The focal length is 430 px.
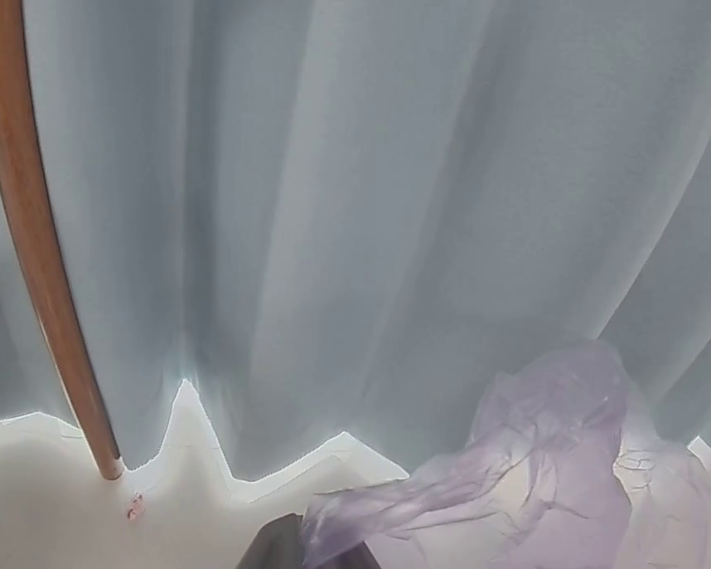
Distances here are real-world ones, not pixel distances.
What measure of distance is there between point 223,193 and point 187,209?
7.1 cm

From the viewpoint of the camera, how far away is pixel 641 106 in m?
0.221

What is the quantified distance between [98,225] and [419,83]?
0.210 meters

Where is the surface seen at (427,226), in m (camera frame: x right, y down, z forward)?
(0.058, -0.046, 0.344)

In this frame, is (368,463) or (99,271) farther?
(368,463)

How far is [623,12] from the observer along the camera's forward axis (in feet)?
0.676

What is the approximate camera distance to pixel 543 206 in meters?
0.282

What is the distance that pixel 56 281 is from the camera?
0.239 m

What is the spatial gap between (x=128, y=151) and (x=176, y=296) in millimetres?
187

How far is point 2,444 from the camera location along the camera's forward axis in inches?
14.22

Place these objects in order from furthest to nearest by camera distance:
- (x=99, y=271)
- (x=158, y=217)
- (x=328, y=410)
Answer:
(x=328, y=410) → (x=158, y=217) → (x=99, y=271)

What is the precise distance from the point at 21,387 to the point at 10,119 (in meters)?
0.325

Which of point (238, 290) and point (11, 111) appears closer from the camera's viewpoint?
point (11, 111)

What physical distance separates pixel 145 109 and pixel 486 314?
294mm

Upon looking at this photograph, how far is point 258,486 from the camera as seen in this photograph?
1.442ft

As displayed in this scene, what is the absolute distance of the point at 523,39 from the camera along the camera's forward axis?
0.814 ft

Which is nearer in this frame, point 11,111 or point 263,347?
point 11,111

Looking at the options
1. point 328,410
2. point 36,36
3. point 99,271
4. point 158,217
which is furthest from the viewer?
point 328,410

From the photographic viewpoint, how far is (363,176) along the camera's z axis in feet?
0.817

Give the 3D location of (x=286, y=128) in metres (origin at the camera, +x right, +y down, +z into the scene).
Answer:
(-0.035, -0.081, 0.216)

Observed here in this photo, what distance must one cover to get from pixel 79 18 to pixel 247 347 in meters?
0.238

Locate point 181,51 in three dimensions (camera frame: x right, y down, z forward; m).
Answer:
(-0.124, -0.174, 0.279)

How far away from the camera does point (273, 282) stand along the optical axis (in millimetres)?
266
